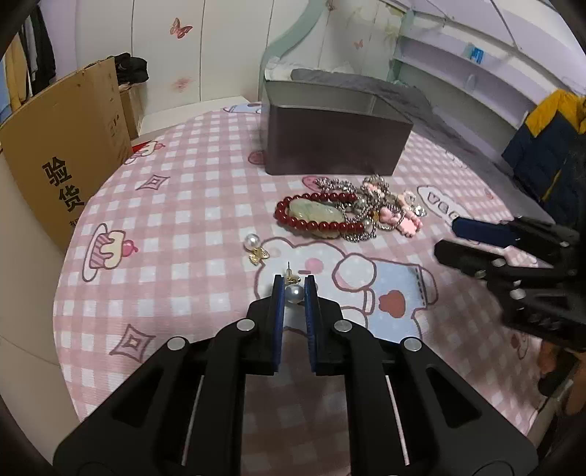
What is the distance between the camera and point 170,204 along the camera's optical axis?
16.4cm

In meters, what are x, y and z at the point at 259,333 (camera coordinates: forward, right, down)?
(0.077, -0.013, 0.040)

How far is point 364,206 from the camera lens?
17.5 cm

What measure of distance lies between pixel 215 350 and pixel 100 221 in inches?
6.50

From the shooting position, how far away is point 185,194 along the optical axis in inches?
6.80

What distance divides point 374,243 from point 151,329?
0.163m

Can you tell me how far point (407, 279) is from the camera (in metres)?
0.146

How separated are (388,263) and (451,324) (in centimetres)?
7.1

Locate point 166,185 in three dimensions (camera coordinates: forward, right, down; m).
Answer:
(0.177, -0.114, -0.036)

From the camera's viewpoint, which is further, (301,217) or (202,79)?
(202,79)

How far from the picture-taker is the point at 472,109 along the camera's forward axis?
3.384 ft

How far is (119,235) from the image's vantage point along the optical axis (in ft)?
0.445

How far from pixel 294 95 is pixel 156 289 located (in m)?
0.235

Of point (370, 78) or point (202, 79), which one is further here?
point (370, 78)

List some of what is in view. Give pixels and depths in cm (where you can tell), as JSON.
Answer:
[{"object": "open grey tin box", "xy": [330, 143], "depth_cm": 18.8}, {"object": "red bead bracelet", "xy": [313, 226]}, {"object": "cardboard carton", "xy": [62, 147]}, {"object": "pink checked tablecloth", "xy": [176, 227], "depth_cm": 15.0}, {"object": "pearl earring", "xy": [294, 293], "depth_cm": 12.0}]

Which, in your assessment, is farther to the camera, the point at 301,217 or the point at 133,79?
the point at 133,79

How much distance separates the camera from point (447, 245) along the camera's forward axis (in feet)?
0.401

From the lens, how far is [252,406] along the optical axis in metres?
0.084
